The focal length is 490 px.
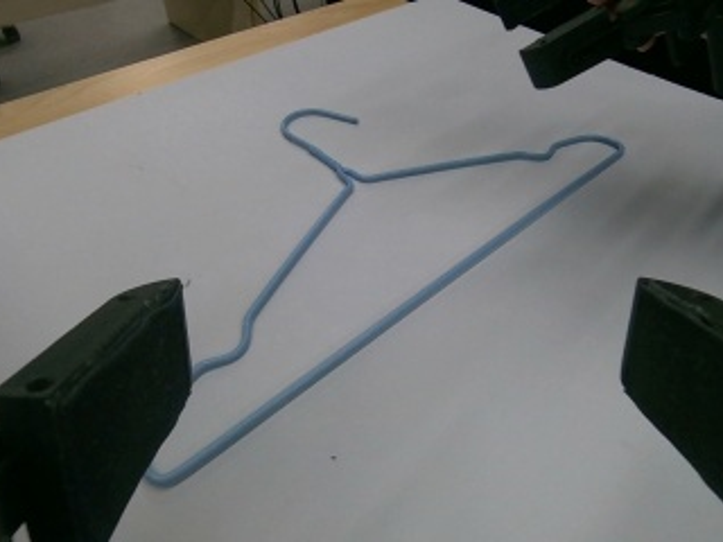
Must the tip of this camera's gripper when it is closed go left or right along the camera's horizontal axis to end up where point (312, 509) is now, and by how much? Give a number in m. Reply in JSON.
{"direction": "left", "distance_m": 0.028}

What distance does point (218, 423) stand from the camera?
0.725 ft

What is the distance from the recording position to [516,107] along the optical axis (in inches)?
16.68

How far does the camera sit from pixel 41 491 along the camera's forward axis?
0.061 metres

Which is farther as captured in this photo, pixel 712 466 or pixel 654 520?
pixel 654 520

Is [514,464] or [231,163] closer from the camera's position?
[514,464]

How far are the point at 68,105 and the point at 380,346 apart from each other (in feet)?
1.206

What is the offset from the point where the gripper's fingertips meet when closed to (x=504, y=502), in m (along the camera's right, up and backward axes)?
(0.052, -0.089, -0.091)

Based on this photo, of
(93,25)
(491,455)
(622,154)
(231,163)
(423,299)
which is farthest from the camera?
(93,25)

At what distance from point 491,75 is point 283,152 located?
226 millimetres

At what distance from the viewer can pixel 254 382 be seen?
236 millimetres

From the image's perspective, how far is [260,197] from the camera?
32.7cm

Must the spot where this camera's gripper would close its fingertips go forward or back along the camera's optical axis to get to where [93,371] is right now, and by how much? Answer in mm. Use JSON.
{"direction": "back", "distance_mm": 48}

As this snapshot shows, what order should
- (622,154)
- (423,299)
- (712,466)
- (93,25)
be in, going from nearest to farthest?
1. (712,466)
2. (423,299)
3. (622,154)
4. (93,25)

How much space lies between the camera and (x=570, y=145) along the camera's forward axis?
38.9 centimetres

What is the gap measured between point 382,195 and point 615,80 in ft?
0.964

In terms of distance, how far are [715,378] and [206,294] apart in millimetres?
240

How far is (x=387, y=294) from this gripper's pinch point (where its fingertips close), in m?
0.164

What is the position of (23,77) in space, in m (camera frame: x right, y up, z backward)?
(-1.060, 0.607, -1.511)

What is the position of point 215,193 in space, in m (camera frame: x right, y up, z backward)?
(-0.098, 0.052, -0.328)

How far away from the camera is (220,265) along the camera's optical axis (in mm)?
285

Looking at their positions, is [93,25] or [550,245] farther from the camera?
[93,25]

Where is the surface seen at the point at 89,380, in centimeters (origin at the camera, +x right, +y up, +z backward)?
(-3.6, -1.4, -6.4)

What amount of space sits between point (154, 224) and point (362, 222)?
13.1 cm

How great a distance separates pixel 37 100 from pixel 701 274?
0.535 meters

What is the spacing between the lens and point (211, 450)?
8.35 inches

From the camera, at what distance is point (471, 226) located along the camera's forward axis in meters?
0.319
